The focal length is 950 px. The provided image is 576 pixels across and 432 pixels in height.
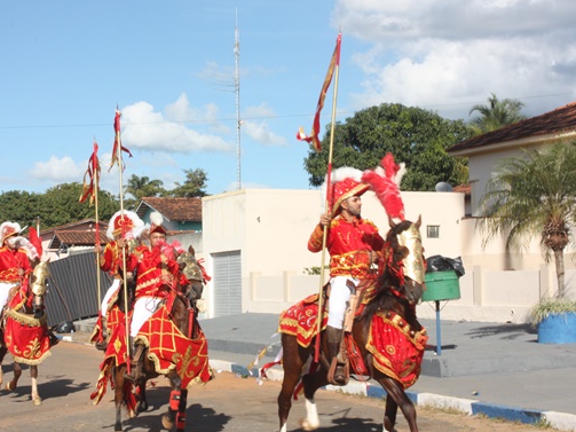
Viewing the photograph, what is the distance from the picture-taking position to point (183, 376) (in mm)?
10383

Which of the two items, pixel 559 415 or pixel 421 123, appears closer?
pixel 559 415

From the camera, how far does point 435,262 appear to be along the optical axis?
17.0 metres

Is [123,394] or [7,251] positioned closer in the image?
[123,394]

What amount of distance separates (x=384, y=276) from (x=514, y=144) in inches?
925

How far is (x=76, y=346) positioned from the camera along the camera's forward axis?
89.7 feet

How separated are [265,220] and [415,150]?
24.7 metres

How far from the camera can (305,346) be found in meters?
9.19

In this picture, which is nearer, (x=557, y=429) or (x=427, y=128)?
(x=557, y=429)

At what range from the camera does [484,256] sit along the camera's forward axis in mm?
31656

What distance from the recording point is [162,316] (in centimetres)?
1058

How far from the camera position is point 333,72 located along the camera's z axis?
9253 mm

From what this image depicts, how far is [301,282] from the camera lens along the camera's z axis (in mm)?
29749

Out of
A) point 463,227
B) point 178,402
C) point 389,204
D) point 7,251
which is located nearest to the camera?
point 389,204

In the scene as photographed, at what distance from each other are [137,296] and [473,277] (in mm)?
13786

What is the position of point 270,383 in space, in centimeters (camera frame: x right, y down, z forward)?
(-30, 288, 1635)

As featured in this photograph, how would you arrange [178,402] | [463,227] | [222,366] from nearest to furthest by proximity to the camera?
[178,402] → [222,366] → [463,227]

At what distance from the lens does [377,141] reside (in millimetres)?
56039

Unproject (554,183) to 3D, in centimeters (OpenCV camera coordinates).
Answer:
(521, -63, 1870)

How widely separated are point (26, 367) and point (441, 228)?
17938 millimetres

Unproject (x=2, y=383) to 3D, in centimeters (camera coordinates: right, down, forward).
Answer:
(-528, 310, 1746)

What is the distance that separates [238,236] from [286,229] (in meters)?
1.73

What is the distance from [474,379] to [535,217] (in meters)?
5.60
